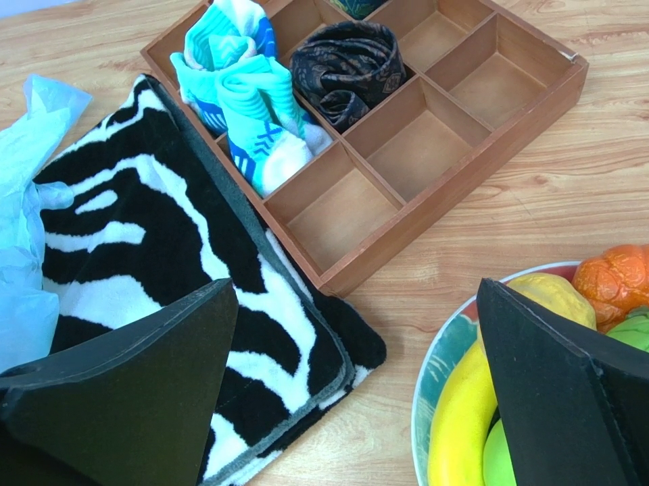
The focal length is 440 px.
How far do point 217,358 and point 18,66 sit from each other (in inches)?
27.06

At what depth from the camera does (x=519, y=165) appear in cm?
34.3

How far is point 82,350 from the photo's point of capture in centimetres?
9.3

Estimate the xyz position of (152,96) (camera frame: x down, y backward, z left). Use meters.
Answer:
(-0.145, -0.441, 0.169)

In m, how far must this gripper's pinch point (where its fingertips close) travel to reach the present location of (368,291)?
0.204

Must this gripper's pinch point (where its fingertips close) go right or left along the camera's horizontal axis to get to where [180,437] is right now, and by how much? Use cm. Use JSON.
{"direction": "left", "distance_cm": 4.5}

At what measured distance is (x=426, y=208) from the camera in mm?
322

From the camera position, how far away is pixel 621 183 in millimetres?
311

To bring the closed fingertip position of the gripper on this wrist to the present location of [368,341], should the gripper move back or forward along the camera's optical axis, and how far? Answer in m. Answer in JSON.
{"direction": "forward", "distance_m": 0.160}

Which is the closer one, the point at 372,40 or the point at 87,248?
the point at 372,40

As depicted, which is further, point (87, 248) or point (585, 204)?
point (87, 248)

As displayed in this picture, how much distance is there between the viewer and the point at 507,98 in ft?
1.194

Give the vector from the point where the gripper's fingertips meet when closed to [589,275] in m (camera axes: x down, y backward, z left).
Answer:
(0.002, -0.090, -0.142)

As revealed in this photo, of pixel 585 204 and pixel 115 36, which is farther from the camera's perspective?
pixel 115 36

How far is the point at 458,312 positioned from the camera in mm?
294

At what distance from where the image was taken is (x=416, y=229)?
1.108 feet

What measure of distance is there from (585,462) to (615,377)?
0.067 ft

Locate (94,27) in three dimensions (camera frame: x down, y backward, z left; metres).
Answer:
(-0.290, -0.603, 0.307)

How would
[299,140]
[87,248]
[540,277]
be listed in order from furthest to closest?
[87,248] > [299,140] > [540,277]

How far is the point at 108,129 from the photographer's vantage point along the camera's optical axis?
0.466m

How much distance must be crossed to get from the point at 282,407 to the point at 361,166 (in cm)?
19.3

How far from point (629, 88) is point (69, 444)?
0.420 m

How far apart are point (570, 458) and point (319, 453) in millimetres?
270

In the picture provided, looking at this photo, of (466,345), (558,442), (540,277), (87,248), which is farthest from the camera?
(87,248)

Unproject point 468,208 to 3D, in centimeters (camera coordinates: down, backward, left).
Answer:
(-2.8, -34.5, -11.7)

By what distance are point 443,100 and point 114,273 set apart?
1.035ft

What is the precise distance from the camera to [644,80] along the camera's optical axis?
1.088 ft
